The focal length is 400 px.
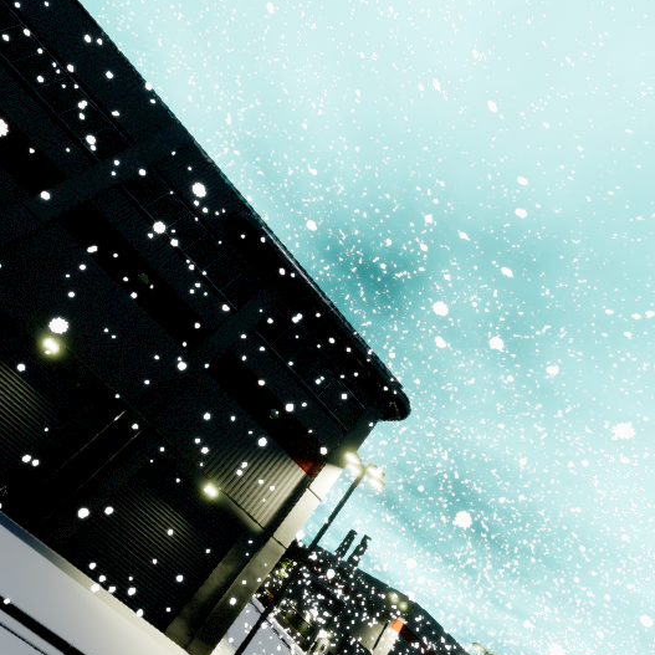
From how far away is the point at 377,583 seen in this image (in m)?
46.1

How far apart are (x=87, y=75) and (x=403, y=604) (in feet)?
159

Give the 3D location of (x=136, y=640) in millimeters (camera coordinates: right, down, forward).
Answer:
(-5904, 9675, 11864)

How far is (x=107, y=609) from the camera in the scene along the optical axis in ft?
40.4

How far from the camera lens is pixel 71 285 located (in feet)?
50.7

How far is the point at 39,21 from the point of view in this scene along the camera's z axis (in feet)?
55.8

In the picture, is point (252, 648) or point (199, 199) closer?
point (199, 199)

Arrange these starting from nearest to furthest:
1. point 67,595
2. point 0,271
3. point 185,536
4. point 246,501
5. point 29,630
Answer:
point 29,630 < point 67,595 < point 0,271 < point 185,536 < point 246,501

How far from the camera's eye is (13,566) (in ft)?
33.5

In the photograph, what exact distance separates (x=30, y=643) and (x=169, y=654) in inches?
249

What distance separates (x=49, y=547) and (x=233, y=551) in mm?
6439

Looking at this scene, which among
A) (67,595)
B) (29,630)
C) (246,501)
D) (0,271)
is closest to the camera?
(29,630)

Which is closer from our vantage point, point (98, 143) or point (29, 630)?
point (29, 630)

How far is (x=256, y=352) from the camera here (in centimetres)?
1843

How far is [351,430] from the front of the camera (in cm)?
1971

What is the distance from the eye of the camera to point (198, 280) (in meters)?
17.8

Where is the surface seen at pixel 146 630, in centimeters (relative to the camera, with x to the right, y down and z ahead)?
(-622, 1041, 1320)

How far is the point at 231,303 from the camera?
18.3 metres

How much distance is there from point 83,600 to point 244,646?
6.52 m

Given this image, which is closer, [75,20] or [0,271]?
[0,271]

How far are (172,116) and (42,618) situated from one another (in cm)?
1895

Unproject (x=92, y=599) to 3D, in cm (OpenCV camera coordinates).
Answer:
(-734, 852, 1212)

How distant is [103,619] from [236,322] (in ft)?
37.2
